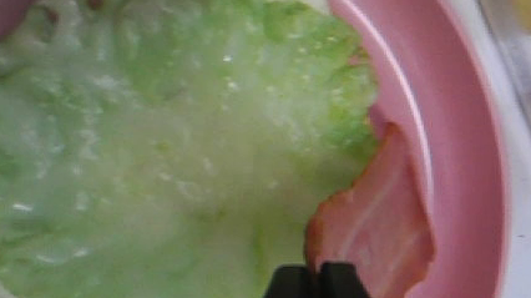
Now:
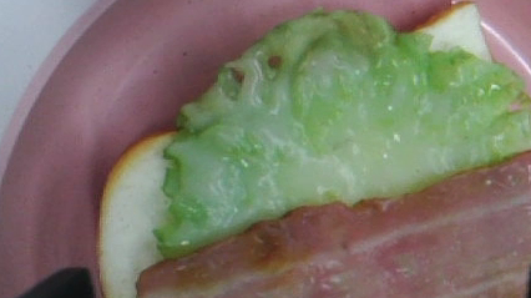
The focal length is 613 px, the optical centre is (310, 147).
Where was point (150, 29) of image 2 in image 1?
out of view
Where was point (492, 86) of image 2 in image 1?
[330, 39]
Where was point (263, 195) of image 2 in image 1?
[85, 146]
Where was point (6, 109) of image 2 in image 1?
out of view
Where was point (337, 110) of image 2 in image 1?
[168, 57]
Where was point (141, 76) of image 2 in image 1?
out of view
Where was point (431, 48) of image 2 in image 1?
out of view
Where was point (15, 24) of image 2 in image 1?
out of view
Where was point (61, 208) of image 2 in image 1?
out of view
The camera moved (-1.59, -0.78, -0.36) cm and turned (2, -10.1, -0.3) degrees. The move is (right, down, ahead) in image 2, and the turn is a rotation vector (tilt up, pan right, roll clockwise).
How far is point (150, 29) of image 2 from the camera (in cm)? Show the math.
In image 1: out of view, so can't triangulate
Depth ~ 17.4 cm
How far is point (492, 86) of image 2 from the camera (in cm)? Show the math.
In image 1: (330, 39)
Lens distortion: small
With the camera's turn undone = (330, 39) rotated by (-2, 10.1, 0.3) degrees = (440, 59)
Disparity in x = 440 - 492 = -52 px
Pixels from centre = 440 - 310 = 130 px
Depth = (focal length * move right - pixels from centre * move ahead) / disparity = (613 * (-1.59) - 130 * (-0.36)) / (-52) = (-974.67 - (-46.8)) / (-52) = -927.87 / (-52) = 17.8 cm
